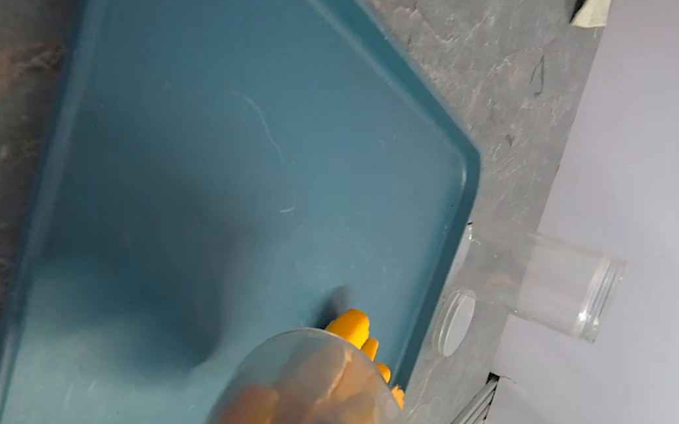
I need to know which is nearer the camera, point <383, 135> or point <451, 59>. The closer one is point <383, 135>.
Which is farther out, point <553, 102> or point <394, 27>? Point <553, 102> is the farther one.
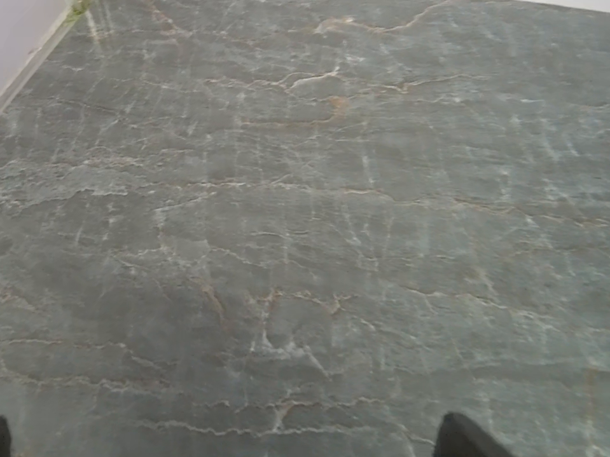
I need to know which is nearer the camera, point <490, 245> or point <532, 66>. The closer one is point <490, 245>.
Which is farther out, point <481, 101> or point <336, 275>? Point <481, 101> is the farther one.
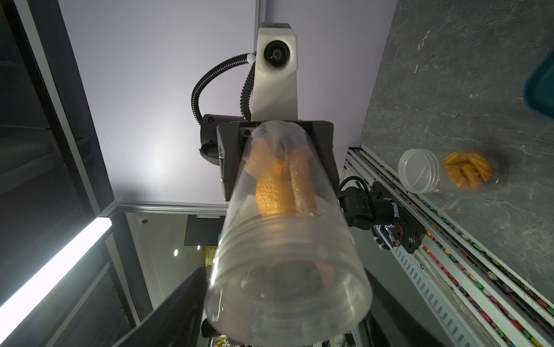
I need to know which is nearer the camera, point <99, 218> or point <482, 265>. The closer one is point <482, 265>.
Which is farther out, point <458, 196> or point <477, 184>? Point <458, 196> is the farther one.
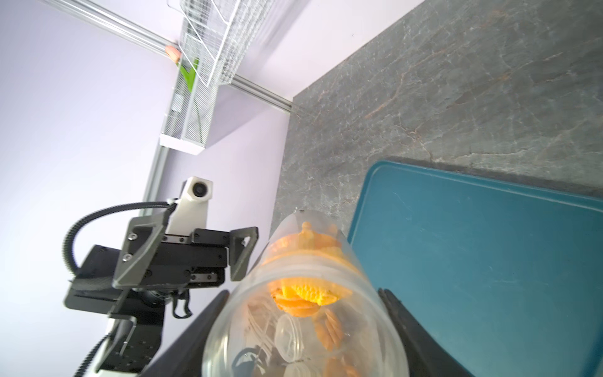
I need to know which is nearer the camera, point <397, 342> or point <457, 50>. The closer one is point <397, 342>.
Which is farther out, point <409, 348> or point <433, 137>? Point <433, 137> is the farther one.
